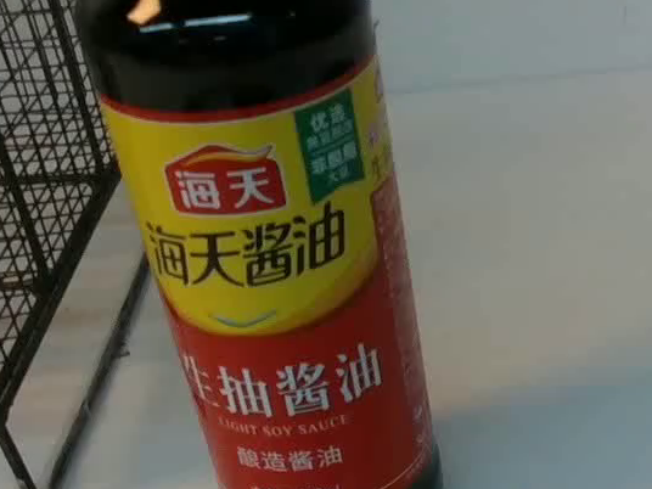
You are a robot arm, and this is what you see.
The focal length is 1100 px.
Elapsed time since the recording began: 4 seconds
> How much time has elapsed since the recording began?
The elapsed time is 4 seconds.
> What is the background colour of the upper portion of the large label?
The upper portion of the label has a yellow background.
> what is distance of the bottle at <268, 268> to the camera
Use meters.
0.247 metres.
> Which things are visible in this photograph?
A labelled bottle of light soy sauce, a black wire mesh structure and a pale surface are visible.
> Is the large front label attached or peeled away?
Attached
